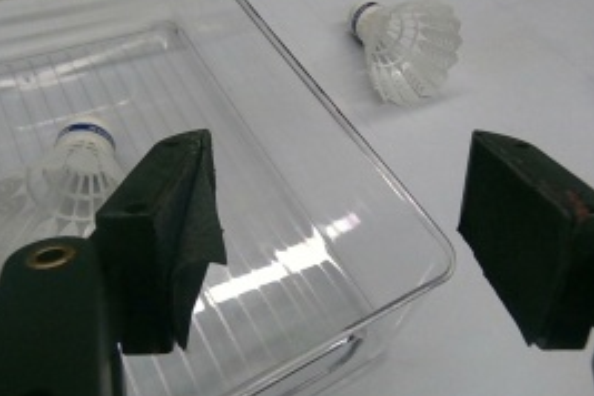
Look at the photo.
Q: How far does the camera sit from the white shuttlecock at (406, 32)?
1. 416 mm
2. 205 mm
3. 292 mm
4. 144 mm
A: 3
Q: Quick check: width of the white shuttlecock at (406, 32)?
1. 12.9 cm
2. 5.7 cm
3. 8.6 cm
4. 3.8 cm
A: 2
